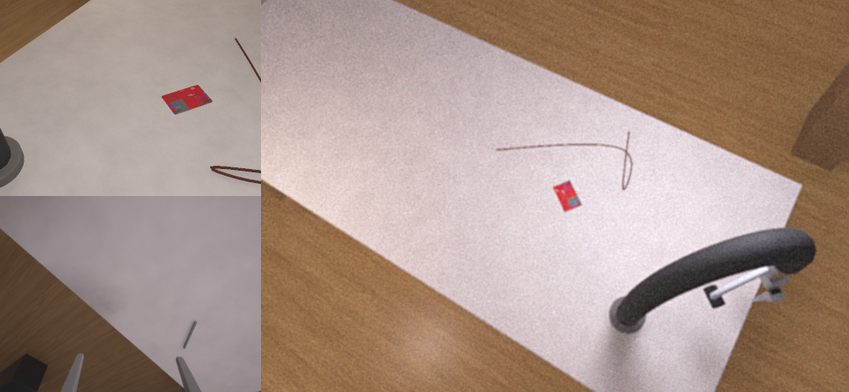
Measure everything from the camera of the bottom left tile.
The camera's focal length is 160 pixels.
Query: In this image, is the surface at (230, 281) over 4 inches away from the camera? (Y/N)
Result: Y
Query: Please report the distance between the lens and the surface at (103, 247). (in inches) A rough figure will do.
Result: 7 inches
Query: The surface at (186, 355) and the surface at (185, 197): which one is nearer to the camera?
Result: The surface at (185, 197)
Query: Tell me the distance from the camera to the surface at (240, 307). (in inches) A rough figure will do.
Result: 9 inches
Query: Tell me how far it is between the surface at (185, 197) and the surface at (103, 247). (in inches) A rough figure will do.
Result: 4 inches
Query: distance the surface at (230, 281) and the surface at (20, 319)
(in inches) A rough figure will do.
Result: 53 inches
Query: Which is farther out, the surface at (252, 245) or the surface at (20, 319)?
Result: The surface at (20, 319)
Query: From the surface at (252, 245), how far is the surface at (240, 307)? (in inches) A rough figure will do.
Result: 3 inches
